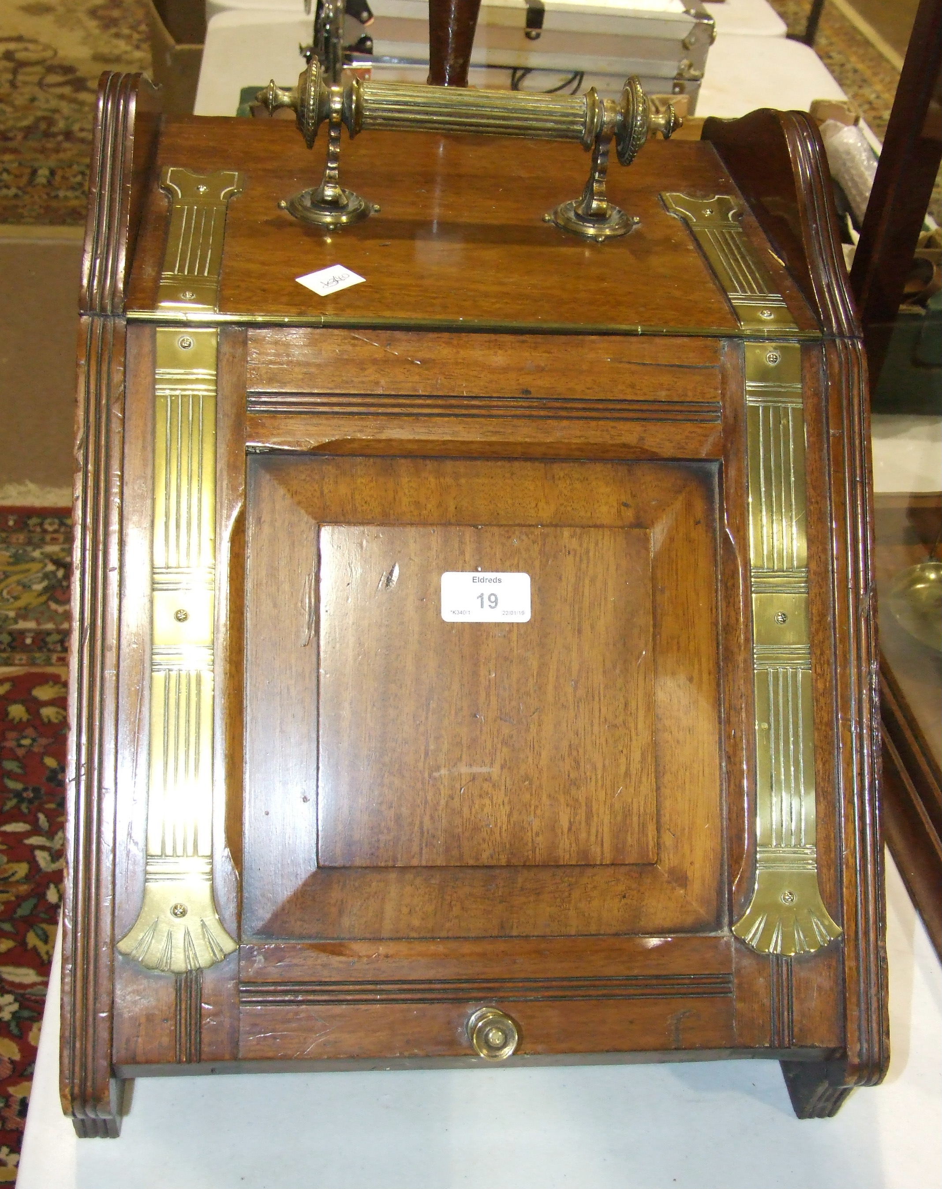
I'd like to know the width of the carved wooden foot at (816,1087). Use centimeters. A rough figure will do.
3 cm
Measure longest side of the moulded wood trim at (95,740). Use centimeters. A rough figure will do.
34 cm
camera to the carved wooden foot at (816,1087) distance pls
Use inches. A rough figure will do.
31 in
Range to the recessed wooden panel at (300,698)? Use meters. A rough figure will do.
0.76 m
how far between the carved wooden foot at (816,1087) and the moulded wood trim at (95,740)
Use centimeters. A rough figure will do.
35 cm
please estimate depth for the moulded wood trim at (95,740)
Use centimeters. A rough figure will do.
74 cm
